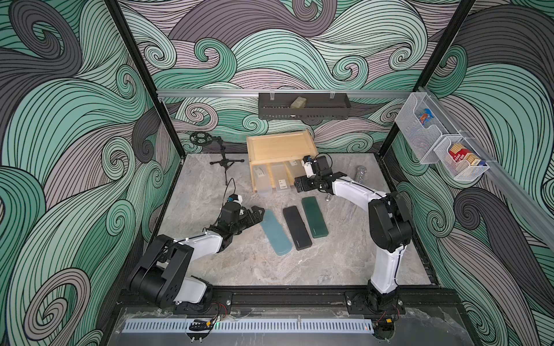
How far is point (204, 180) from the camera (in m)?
1.118
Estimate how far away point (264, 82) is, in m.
0.966
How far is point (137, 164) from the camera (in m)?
0.872
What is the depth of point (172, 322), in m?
0.713
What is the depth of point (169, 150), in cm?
115.5
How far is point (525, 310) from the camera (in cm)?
56.9
